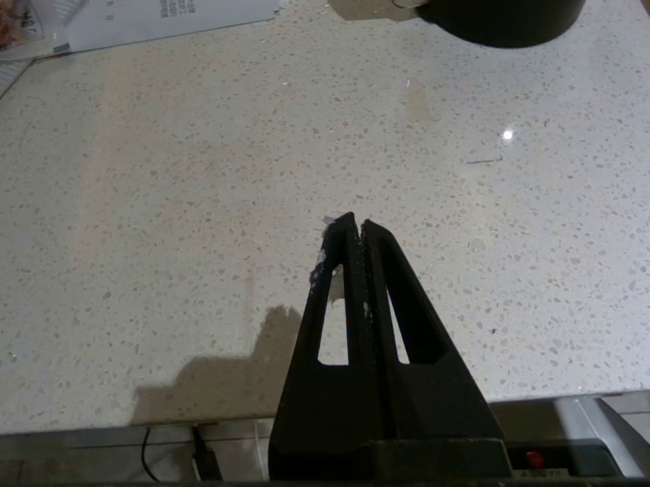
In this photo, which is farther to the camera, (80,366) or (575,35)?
(575,35)

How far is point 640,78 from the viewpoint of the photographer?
0.338 meters

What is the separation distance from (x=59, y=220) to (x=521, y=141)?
319mm

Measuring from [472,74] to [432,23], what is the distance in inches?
2.44

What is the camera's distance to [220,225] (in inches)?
11.02

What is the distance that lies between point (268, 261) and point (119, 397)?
0.113m

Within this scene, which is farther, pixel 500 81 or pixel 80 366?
pixel 500 81

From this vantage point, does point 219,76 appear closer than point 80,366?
No

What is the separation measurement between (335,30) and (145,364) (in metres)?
0.289

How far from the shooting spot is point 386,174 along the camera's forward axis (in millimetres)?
297

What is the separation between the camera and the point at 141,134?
30.9 cm

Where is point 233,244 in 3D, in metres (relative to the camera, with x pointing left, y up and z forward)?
(0.058, 0.000, 0.274)

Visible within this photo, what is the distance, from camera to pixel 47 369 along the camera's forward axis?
24.0 centimetres

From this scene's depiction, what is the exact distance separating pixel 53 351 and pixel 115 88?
0.651 feet

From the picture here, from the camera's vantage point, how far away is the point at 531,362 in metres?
0.245

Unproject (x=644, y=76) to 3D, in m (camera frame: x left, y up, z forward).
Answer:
(-0.247, 0.130, 0.339)

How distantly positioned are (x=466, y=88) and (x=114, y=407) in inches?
12.54

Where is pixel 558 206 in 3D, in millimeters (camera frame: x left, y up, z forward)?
(-153, 24, 288)

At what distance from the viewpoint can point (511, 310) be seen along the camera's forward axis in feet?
0.845

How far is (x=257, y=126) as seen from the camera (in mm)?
313

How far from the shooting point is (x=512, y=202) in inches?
11.39
